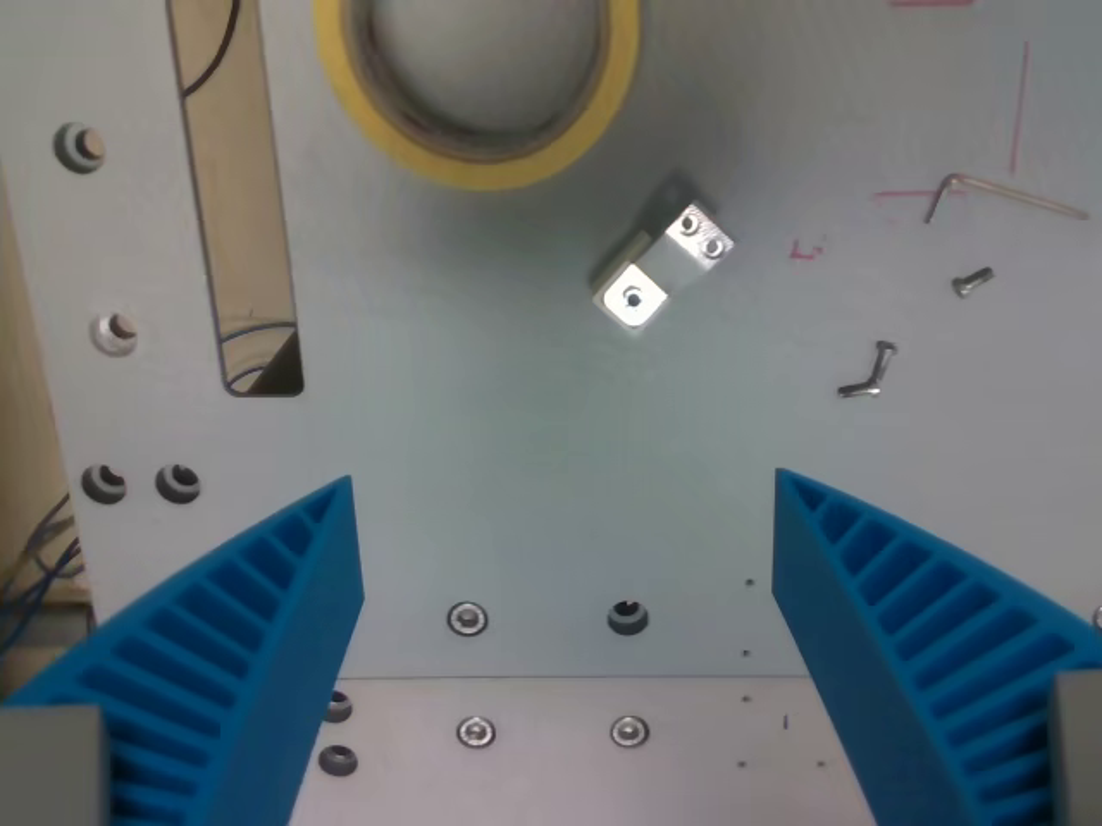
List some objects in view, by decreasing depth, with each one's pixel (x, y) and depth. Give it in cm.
1. small metal screw: [631, 732]; 48.0 cm
2. small metal screw: [476, 732]; 47.9 cm
3. small metal screw: [465, 618]; 45.7 cm
4. small metal screw: [870, 388]; 41.4 cm
5. small metal screw: [963, 286]; 39.7 cm
6. silver metal bracket: [646, 274]; 37.3 cm
7. yellow tape roll: [362, 85]; 32.3 cm

